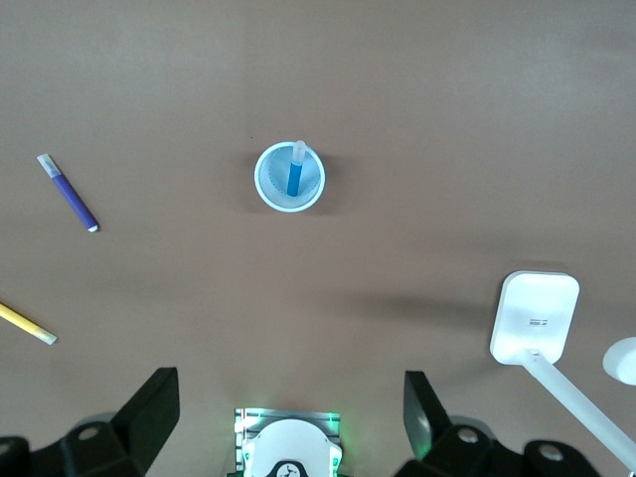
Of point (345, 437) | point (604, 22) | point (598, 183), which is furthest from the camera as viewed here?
point (345, 437)

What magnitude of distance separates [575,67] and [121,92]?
0.654 meters

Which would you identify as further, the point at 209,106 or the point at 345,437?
the point at 345,437

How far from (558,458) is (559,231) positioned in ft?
2.011

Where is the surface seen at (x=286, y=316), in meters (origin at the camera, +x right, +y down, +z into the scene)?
(-0.058, 0.131, 0.659)

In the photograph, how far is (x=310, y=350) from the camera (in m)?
0.677

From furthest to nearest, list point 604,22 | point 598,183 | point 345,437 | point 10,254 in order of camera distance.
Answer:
point 345,437 → point 10,254 → point 598,183 → point 604,22

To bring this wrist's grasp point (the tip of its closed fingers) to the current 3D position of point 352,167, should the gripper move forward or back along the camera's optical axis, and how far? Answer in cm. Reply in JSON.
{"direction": "forward", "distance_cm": 42.1}

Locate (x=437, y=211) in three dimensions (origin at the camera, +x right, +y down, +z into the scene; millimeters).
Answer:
(184, -45, 602)

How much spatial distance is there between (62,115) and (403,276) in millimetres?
582

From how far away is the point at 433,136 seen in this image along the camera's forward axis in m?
0.570

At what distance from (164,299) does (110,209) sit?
0.561ft

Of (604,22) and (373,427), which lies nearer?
(604,22)

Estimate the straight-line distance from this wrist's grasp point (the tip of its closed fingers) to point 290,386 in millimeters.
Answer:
575

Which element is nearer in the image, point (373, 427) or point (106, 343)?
point (106, 343)

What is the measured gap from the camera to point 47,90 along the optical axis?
1.833ft

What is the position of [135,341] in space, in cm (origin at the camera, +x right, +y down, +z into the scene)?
(-32.7, 18.0, 67.7)

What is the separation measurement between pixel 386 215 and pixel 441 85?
0.667 ft

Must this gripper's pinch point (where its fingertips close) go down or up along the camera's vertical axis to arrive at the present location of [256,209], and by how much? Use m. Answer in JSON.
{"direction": "up", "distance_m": 0.108}

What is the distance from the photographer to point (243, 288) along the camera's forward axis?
2.116ft

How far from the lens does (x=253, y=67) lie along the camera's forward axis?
1.791 ft

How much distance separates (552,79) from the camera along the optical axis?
54.4cm

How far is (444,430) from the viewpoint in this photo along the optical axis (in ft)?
0.365

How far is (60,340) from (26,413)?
18.5 centimetres

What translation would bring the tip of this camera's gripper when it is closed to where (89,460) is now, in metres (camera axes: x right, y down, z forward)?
(-0.047, -0.004, -0.068)

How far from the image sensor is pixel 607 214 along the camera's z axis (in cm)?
60.0

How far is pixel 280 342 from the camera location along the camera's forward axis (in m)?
0.673
